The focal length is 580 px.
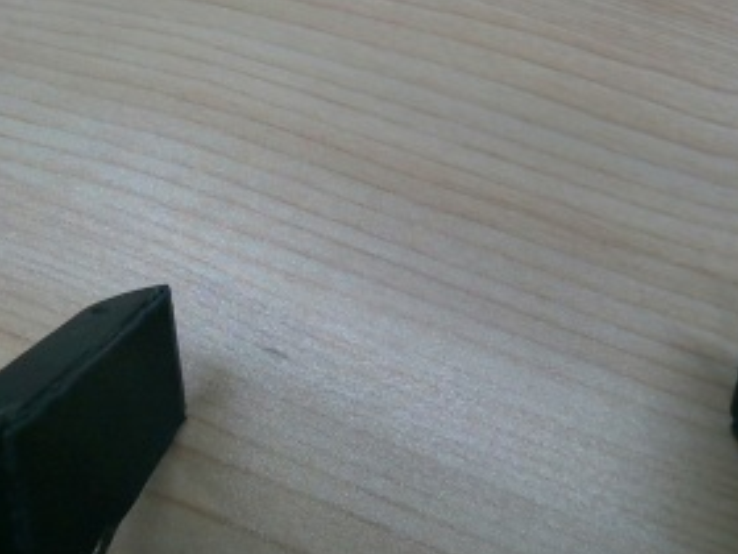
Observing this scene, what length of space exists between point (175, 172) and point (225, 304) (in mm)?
33

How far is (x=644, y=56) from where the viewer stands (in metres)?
0.13

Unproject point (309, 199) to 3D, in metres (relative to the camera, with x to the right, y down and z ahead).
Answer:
(-0.012, -0.016, 0.116)

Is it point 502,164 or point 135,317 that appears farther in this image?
point 502,164

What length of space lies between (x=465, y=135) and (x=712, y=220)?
52 millimetres

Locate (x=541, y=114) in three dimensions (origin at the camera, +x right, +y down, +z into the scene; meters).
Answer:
(0.038, -0.035, 0.122)

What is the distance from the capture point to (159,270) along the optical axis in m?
0.11

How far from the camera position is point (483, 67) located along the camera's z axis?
129 mm

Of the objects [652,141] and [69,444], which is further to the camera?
[652,141]

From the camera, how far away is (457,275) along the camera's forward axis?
0.11m

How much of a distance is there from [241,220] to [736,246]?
3.79 inches

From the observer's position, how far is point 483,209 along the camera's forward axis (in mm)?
113

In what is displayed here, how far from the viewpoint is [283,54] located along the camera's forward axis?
0.13 m

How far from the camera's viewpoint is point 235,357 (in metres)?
0.10

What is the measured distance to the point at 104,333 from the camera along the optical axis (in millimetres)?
71

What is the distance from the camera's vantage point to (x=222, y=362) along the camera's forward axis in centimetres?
10.2

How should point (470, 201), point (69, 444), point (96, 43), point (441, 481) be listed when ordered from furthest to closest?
point (96, 43), point (470, 201), point (441, 481), point (69, 444)

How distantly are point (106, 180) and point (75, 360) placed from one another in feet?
0.22

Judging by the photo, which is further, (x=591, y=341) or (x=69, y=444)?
(x=591, y=341)

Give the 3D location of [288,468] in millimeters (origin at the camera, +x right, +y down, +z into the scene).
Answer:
(-13, 31, 94)

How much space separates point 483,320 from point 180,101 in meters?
0.08

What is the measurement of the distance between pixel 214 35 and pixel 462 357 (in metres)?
0.10

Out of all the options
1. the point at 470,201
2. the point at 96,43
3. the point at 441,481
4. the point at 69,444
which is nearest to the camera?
the point at 69,444
